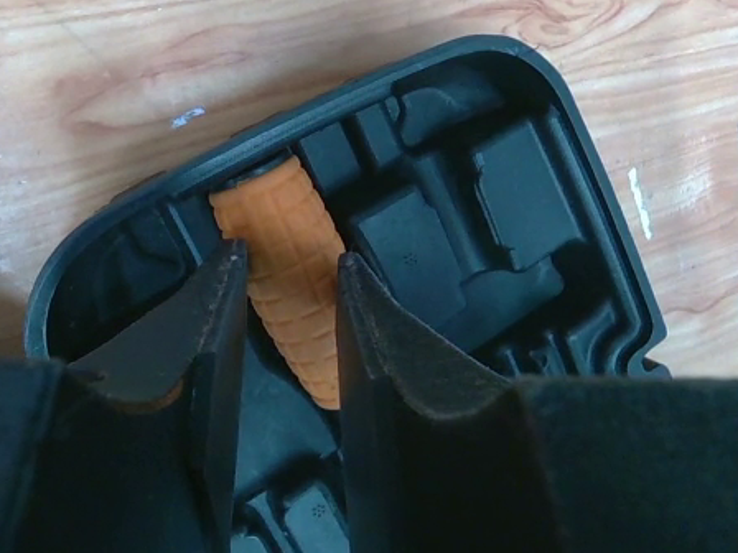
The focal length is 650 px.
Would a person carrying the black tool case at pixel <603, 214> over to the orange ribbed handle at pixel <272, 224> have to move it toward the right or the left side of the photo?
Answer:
Left.
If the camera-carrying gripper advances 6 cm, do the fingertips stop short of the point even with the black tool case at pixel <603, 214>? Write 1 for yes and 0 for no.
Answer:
0
